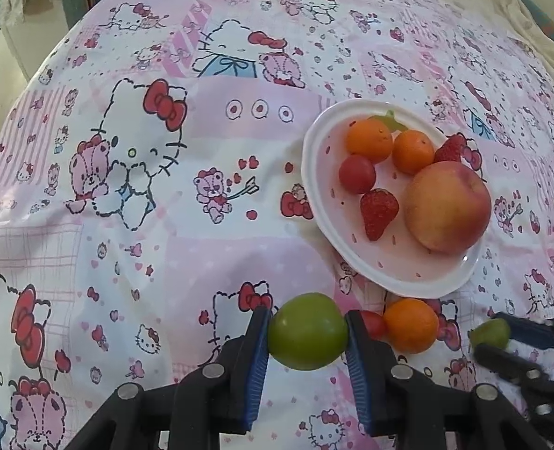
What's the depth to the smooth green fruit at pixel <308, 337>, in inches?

3.8 inches

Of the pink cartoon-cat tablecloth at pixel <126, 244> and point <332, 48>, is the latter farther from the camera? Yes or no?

Yes

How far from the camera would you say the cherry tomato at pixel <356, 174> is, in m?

0.227 metres

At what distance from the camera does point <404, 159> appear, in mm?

250 millimetres

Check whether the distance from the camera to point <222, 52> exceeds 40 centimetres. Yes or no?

No

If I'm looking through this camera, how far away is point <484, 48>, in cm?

43.1 centimetres

